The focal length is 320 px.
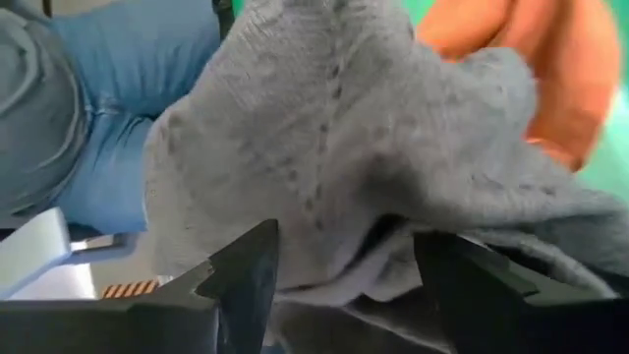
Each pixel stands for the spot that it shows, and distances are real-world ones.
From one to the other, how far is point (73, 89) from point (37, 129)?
11.0cm

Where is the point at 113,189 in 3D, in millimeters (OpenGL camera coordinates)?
(-487, -21, -741)

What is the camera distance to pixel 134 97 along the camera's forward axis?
81.4 cm

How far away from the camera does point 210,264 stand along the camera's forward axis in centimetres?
7.2

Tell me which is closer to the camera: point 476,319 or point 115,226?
point 476,319

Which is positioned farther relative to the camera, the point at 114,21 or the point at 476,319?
the point at 114,21

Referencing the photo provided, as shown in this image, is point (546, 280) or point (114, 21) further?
point (114, 21)

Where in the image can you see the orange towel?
(532, 59)

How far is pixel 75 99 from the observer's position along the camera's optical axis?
0.705 metres

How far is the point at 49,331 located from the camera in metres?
0.036

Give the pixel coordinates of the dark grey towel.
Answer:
(343,147)

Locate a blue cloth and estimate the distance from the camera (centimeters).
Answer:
(117,98), 79.4 centimeters

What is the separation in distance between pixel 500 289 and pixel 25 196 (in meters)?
0.933

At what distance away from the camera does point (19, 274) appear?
0.608 metres

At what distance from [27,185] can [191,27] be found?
1.715 ft

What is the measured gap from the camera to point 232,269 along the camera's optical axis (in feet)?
0.229

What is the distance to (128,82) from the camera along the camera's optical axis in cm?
79.3

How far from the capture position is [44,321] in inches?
1.38

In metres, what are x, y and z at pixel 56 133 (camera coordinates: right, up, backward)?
(-0.579, 0.103, -0.689)

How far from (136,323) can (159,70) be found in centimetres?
92.9
